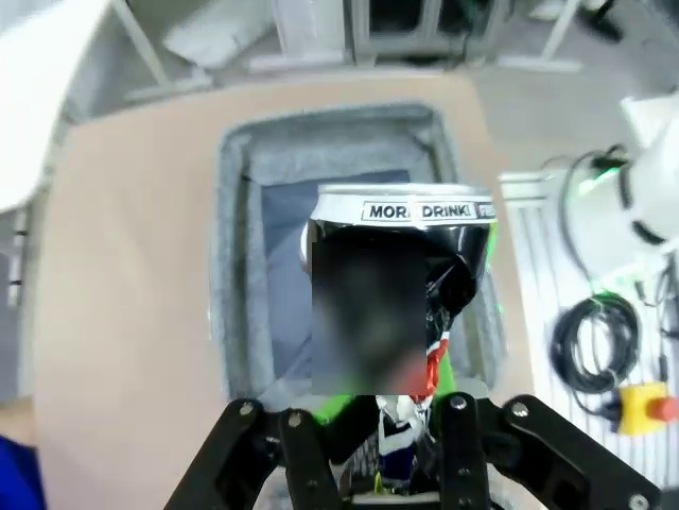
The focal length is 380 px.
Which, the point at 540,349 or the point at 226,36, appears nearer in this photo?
the point at 540,349

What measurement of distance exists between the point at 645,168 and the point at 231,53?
1.674 m

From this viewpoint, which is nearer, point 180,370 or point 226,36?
point 180,370

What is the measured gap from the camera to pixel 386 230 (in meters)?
0.101

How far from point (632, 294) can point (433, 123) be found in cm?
42.0

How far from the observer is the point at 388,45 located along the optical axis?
1363mm

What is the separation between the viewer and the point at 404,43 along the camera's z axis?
1.359m

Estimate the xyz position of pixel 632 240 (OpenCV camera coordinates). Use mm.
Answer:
(369, -26, 385)

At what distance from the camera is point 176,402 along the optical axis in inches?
13.82

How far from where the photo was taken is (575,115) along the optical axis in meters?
1.394

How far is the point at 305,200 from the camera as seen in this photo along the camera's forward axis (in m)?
0.399

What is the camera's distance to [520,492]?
314 millimetres

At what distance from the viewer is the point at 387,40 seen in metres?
1.365

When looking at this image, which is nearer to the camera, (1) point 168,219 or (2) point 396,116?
(2) point 396,116

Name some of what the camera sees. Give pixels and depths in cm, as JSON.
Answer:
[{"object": "black can", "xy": [401, 318], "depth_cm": 10.2}]

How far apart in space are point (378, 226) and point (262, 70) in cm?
165.6

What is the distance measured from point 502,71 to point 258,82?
107.0cm

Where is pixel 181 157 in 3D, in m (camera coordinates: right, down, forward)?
(-0.192, -0.126, 0.431)
